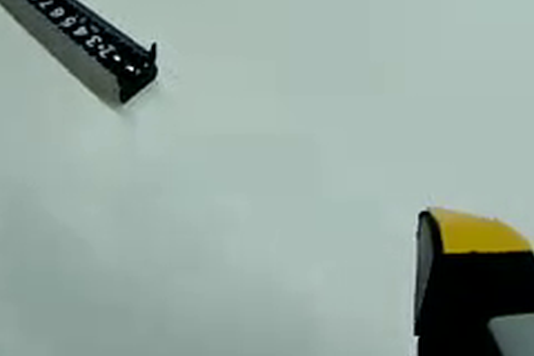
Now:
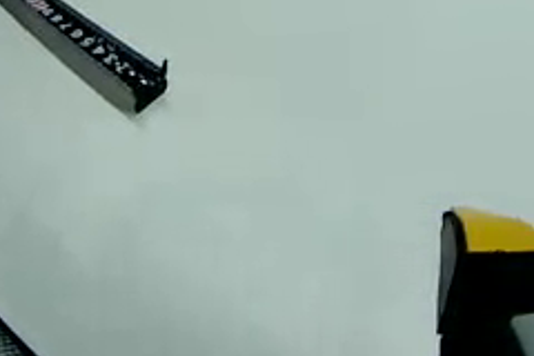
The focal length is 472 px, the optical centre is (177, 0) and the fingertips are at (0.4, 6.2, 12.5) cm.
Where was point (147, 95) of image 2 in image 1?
[133, 82]
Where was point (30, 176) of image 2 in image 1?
[2, 175]
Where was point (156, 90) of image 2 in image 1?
[144, 77]
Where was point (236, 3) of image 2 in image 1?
out of view
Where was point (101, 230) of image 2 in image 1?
[81, 229]
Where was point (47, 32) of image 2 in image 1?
[28, 12]
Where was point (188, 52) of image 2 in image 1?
[180, 32]
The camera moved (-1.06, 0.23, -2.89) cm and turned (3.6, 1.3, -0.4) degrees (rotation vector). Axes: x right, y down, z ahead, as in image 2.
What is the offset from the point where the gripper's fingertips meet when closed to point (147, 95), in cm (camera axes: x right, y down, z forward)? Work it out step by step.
Match in image 1: (133, 82)
Lens distortion: small
Corrected for the turn = (133, 82) rotated by (-3.6, -1.3, 0.4) degrees = (121, 113)
Shift in x = 121 - 147 = -26 px
Pixels from centre = 121 - 177 = -56 px
Depth = (focal length × move right - pixels from centre × move ahead) / shift = (472 × (-1.06) - (-56) × (-2.89)) / (-26) = (-500.32 - 161.84) / (-26) = -662.16 / (-26) = 25.5 cm
Right of the camera = (x - centre x) × depth / focal length = (147 - 177) × 25.5 / 472 = -1.6 cm
Down from the camera = (y - centre y) × depth / focal length = (95 - 0) × 25.5 / 472 = 5.1 cm
Offset = (right, down, depth) - fingertips = (-1.6, 5.1, 25.5) - (0.4, 6.2, 12.5) = (-2.0, -1.1, 13.0) cm
Between the fingers? no
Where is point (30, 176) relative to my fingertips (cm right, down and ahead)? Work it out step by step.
Match in image 1: (2, 175)
Lens distortion: too large to triangulate
Depth by eye ≈ 21.4 cm
Right of the camera ≈ -7.3 cm
Down from the camera ≈ 8.8 cm
Offset = (right, down, depth) - fingertips = (-7.3, 8.8, 21.4) - (0.4, 6.2, 12.5) = (-7.7, 2.6, 8.9) cm
Between the fingers? no
